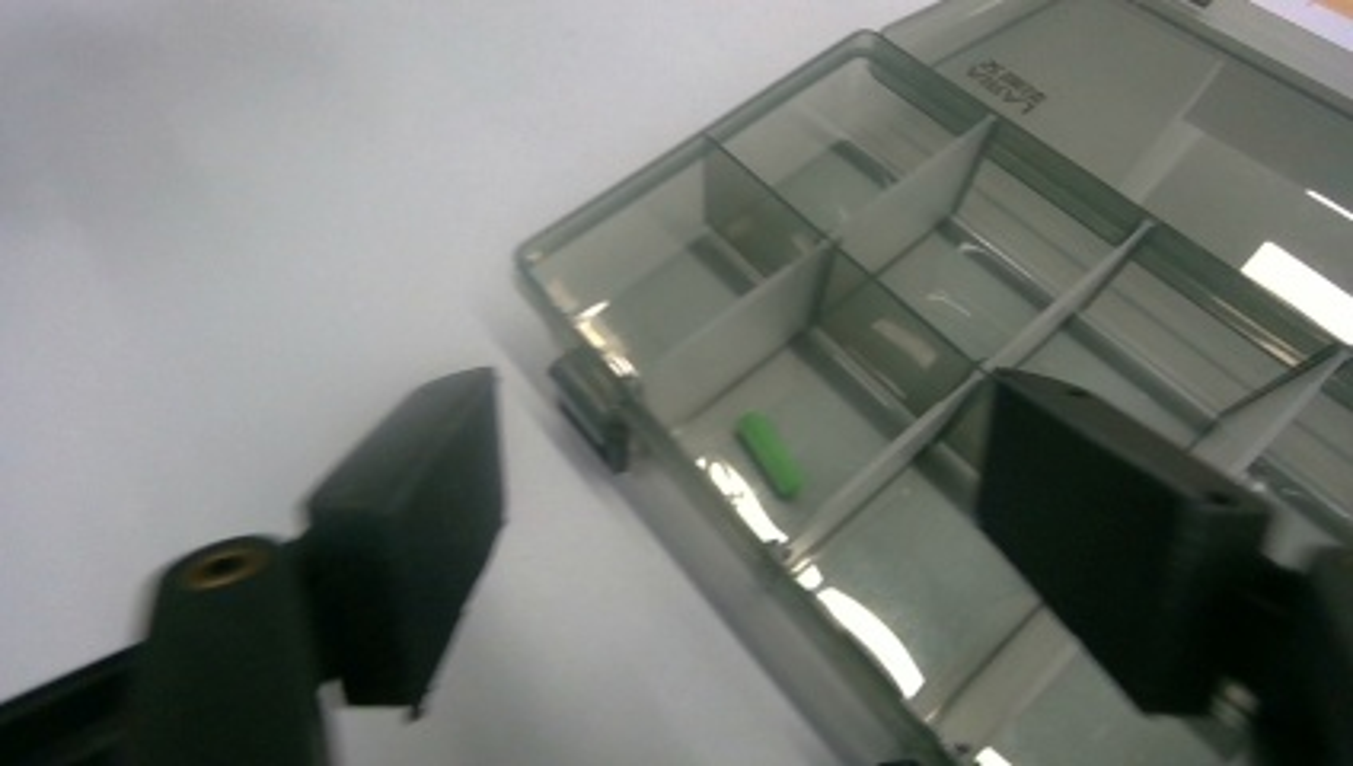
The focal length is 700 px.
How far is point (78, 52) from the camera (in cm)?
28.1
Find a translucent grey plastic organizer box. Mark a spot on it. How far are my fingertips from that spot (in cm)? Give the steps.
Where the fingertips would meet: at (730, 422), depth ≈ 11.2 cm
Translucent grey plastic organizer box: at (725, 263), depth ≈ 21.8 cm
Ahead = object depth - fingertip depth = 21.8 - 11.2 = 10.6 cm
Right of the fingertips ≈ 0.7 cm
Down from the fingertips ≈ -4.4 cm
Distance = sqrt(ahead^2 + right^2 + down^2) = sqrt(10.6^2 + 0.7^2 + (-4.4)^2) = 11.5 cm
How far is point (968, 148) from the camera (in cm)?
19.0
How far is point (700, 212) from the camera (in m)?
0.22
